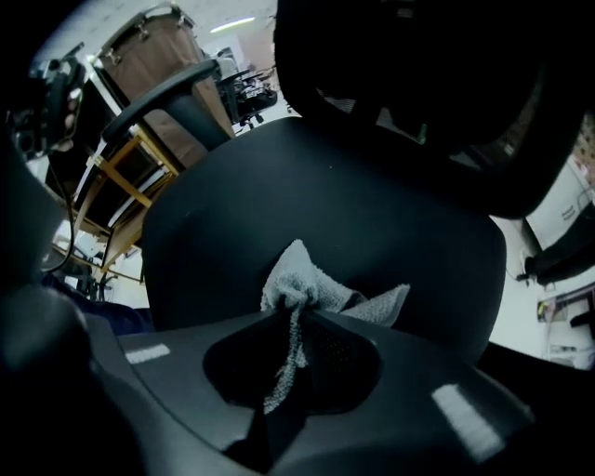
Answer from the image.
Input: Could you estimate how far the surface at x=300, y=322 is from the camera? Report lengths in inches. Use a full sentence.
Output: From the viewpoint of this photo, the surface at x=300, y=322 is 3.8 inches away.
